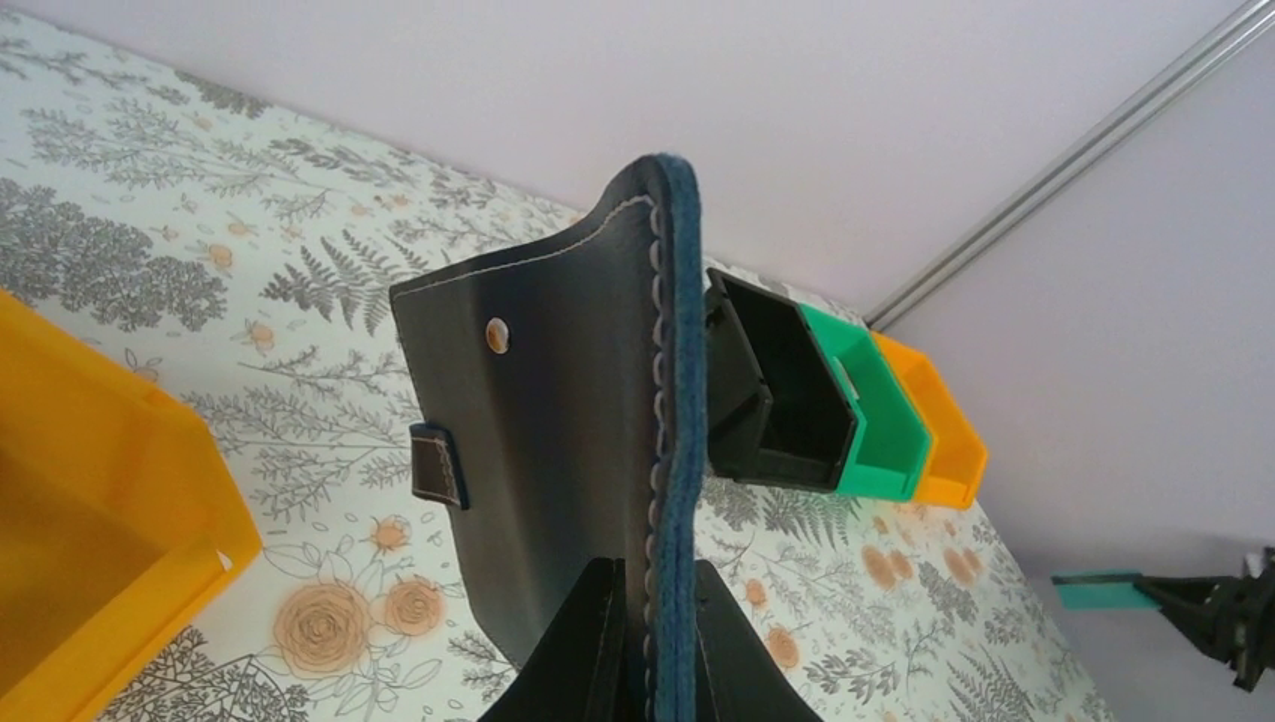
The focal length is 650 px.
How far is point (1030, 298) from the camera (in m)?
0.852
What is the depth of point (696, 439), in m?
0.065
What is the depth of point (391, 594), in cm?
31.1
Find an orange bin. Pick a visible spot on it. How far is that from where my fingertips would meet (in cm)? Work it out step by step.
Where the fingertips would meet: pixel (652, 594), depth ≈ 9.5 cm
Orange bin: pixel (958, 452), depth ≈ 70.7 cm
Forward = object depth - fingertip depth = 70.7 - 9.5 = 61.2 cm
Right of the fingertips ≈ 34.6 cm
Down from the fingertips ≈ 6.7 cm
Total distance = √(forward² + right² + down²) = √(61.2² + 34.6² + 6.7²) = 70.6 cm
